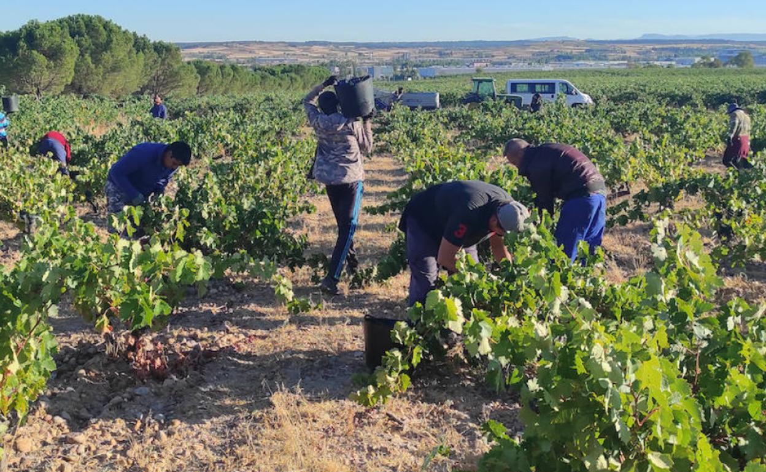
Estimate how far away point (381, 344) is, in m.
3.996
